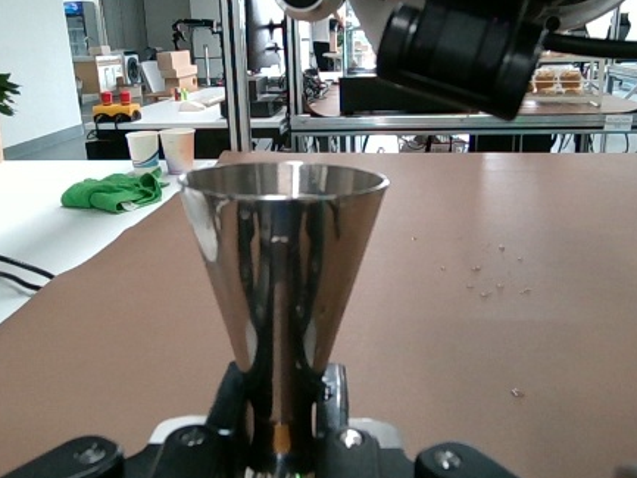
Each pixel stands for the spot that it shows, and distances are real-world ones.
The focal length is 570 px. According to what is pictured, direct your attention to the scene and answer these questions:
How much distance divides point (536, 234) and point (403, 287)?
0.241 meters

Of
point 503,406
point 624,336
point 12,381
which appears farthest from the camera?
point 624,336

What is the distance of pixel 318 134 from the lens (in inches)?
72.77

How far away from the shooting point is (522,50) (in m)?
0.171

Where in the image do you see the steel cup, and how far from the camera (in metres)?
(284, 266), 0.107 metres

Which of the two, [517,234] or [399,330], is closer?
[399,330]

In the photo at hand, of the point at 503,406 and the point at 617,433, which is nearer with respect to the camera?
the point at 617,433

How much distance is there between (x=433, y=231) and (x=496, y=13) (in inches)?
24.35

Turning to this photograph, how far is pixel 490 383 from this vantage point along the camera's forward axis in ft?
1.459

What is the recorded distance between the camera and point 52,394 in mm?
449

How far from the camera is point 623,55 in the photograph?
0.673ft

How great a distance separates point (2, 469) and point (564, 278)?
0.536m

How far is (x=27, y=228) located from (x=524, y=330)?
731 mm

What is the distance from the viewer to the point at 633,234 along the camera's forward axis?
2.402 feet

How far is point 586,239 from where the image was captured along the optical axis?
72.7 cm

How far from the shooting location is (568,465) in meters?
0.361

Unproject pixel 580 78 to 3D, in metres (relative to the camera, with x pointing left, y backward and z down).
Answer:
(-0.909, -1.933, -0.557)

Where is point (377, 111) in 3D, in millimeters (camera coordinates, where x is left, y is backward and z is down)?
(-192, -1839, -419)
